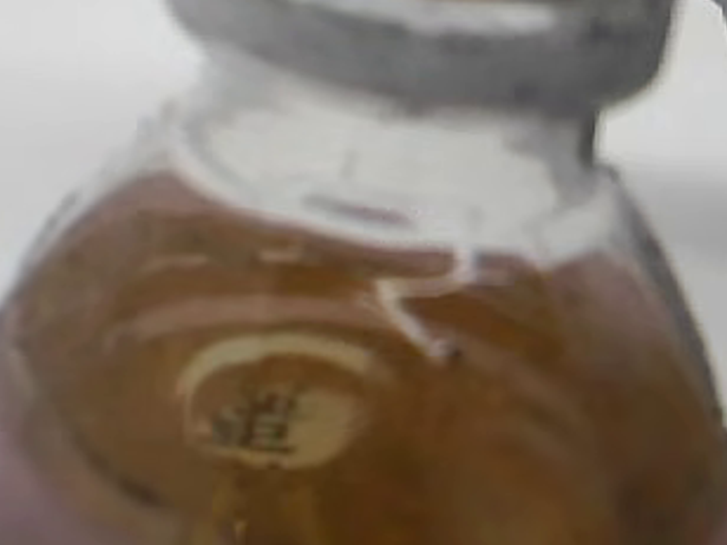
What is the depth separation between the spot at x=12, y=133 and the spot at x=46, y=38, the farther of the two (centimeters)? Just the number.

6.7

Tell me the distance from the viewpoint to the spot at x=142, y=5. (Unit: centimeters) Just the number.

52.0

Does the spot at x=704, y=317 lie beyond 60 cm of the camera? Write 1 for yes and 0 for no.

0

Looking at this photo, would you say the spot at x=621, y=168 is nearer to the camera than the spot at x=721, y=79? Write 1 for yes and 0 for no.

1

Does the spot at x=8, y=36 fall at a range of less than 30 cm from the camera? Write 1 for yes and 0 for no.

0

